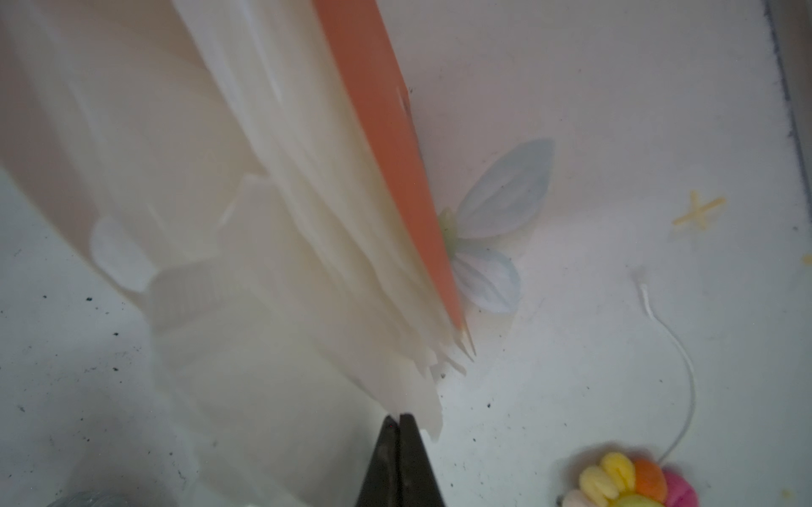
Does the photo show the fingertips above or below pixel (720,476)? Above
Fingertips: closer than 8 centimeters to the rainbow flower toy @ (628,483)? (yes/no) No
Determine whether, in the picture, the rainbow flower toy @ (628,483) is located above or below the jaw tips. Below
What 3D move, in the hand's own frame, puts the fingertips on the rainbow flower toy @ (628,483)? Right by 12.2 centimeters, down by 7.3 centimeters, forward by 2.2 centimeters
